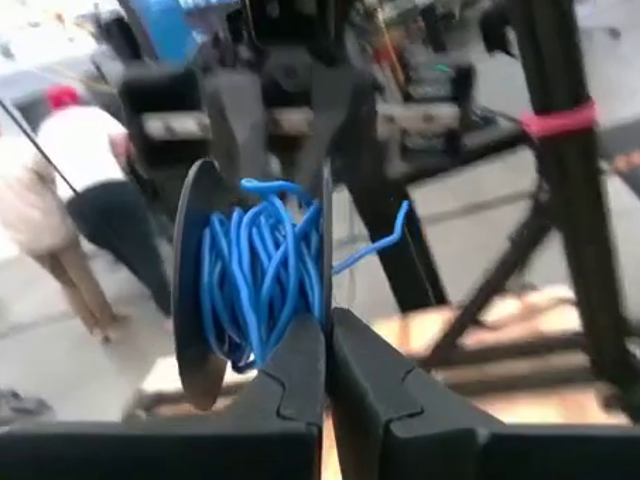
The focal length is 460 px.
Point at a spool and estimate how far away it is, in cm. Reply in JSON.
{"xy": [212, 195], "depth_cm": 13.1}
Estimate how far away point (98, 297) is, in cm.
307.2
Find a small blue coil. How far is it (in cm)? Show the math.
Pixel: (262, 284)
Endpoints: (201, 278), (320, 271)
Size in the image = √((320 − 201)² + (278 − 271)²) = 119 px
Real size ≈ 3.1 cm
Distance = focal length × real size / size in the image = 460 × 3.1 / 119 = 12.0 cm
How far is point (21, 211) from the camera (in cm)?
257.2
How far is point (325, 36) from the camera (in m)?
0.233
